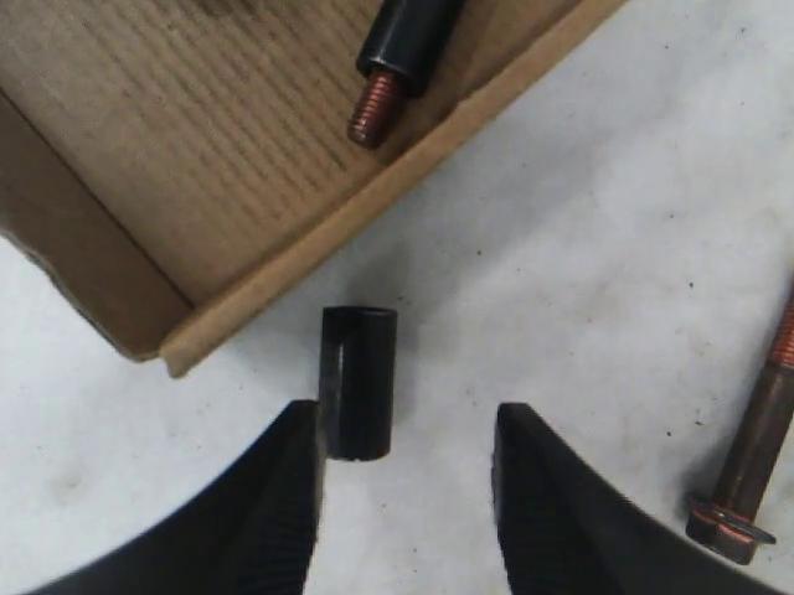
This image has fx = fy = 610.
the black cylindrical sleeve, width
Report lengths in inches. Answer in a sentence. The width of the black cylindrical sleeve is 0.7 inches.
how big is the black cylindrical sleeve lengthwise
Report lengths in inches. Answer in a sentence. The actual length of the black cylindrical sleeve is close to 1.4 inches.
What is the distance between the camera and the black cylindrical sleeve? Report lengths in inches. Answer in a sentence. In camera coordinates, the black cylindrical sleeve has a depth of 5.5 inches.
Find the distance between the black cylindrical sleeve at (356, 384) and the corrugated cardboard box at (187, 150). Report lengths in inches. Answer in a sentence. The segment joining the black cylindrical sleeve and the corrugated cardboard box has a length of 2.8 inches.
